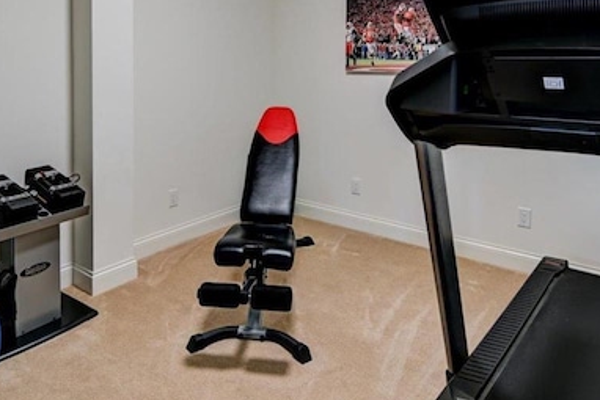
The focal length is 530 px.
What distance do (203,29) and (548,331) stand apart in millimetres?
2898

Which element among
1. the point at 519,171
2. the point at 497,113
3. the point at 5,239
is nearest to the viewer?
the point at 497,113

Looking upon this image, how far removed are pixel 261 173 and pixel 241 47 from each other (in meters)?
1.57

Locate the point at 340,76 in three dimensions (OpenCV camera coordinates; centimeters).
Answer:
(31, -97, 406)

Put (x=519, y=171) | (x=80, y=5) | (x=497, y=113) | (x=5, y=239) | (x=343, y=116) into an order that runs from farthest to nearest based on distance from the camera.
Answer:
(x=343, y=116) → (x=519, y=171) → (x=80, y=5) → (x=5, y=239) → (x=497, y=113)

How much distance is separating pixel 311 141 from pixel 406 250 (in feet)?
3.89

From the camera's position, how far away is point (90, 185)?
9.66 feet

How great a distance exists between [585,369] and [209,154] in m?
2.83

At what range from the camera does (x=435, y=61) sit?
1349 millimetres

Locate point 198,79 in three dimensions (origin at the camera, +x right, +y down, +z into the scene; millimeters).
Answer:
(-751, -896, 3789)

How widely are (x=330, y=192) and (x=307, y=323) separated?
67.7 inches

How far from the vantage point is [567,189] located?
3247 mm

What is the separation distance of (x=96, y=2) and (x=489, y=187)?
105 inches

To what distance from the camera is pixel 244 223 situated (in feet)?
9.51

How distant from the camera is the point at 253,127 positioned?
4362 mm

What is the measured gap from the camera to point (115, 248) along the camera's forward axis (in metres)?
3.09

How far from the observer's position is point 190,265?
3436 millimetres

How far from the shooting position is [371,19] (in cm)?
378

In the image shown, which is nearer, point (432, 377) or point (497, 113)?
point (497, 113)

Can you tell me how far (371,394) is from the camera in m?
2.24

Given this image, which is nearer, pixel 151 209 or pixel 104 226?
pixel 104 226

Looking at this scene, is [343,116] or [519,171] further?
[343,116]

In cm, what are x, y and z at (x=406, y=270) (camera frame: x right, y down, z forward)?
(67, 44, 347)
